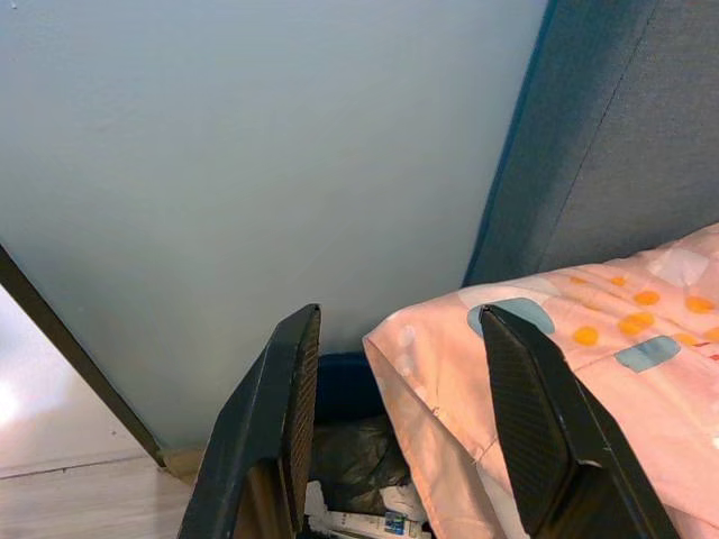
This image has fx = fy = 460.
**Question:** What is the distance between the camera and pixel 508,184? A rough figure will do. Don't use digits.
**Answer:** sixteen inches

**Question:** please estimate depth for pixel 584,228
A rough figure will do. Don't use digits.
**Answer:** fourteen inches

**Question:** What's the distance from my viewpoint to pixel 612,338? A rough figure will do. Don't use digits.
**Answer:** ten inches

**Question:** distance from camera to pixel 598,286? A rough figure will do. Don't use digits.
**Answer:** twelve inches

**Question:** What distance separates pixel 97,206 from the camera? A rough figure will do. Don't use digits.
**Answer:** fifteen inches

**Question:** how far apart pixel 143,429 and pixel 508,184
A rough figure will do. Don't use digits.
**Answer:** twenty-four inches

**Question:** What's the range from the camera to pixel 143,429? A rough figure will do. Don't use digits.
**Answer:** twenty-seven inches

